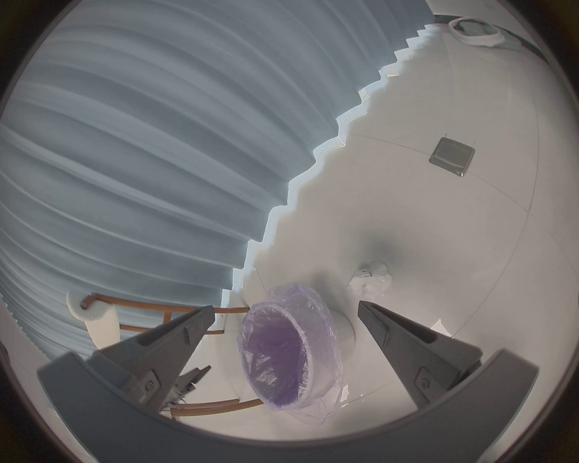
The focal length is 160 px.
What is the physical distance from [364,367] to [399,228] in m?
0.399

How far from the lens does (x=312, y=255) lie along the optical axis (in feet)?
1.873

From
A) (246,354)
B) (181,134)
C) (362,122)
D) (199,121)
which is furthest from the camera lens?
(362,122)

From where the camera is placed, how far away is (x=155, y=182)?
0.442m

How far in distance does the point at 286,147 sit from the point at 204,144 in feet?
1.013

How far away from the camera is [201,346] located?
41.13 inches

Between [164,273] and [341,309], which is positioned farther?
[164,273]

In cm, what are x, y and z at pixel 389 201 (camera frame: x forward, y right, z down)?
(41.5, 30.4, -9.2)

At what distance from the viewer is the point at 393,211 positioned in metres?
0.398

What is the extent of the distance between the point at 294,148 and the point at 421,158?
0.462 meters

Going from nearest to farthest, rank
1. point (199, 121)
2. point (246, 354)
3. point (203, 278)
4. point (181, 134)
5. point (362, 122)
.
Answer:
point (246, 354) < point (181, 134) < point (199, 121) < point (362, 122) < point (203, 278)

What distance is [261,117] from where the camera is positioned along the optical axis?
1.513ft

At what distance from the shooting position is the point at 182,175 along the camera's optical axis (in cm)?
51.2

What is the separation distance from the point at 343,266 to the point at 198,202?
58.4 centimetres

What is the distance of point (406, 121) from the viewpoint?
0.411m

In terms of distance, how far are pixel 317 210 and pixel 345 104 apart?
0.529 metres

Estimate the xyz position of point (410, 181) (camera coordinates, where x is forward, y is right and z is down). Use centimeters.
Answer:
(37.9, 36.2, -15.0)

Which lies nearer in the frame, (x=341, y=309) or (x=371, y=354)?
(x=371, y=354)

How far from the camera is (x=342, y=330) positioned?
0.393m

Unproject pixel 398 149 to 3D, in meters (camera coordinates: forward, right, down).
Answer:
(0.425, 0.373, -0.283)

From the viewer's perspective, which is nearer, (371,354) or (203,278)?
(371,354)

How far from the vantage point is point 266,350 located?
327mm

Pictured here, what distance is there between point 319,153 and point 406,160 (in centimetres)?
41.1
